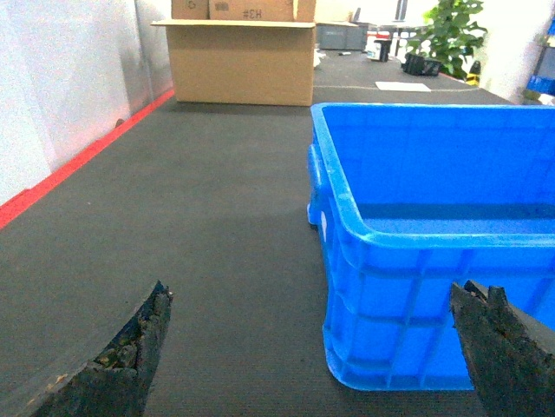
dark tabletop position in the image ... 218,216
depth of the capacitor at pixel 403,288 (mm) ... capacitor not found
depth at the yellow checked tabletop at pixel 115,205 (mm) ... not in frame
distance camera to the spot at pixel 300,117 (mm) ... 1090
